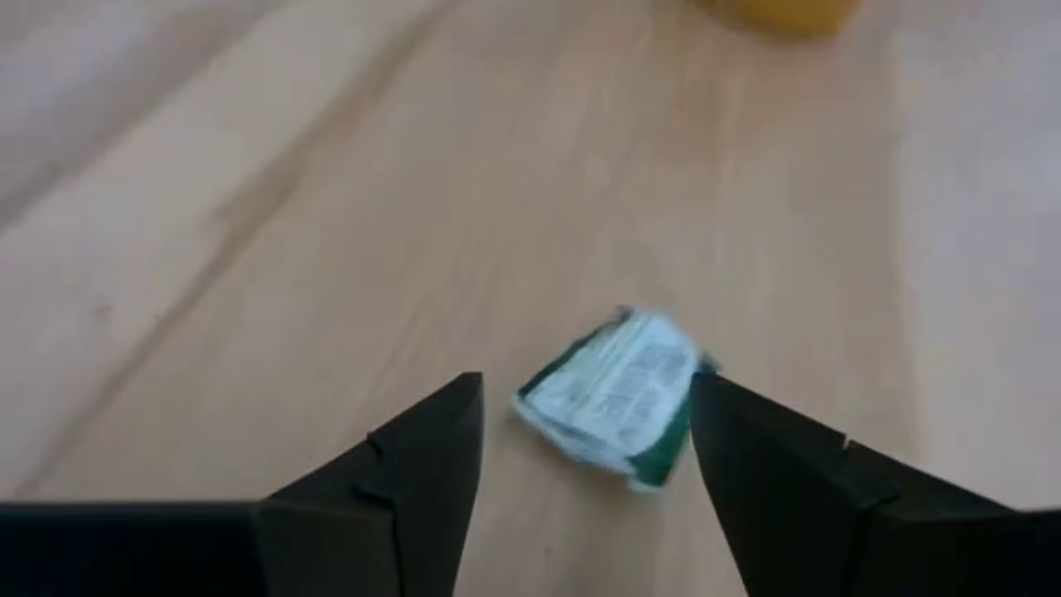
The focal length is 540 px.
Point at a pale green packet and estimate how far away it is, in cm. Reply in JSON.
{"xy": [605, 398], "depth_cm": 12.8}
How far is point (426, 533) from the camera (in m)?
0.071
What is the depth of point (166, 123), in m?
0.150
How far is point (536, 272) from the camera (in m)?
0.151
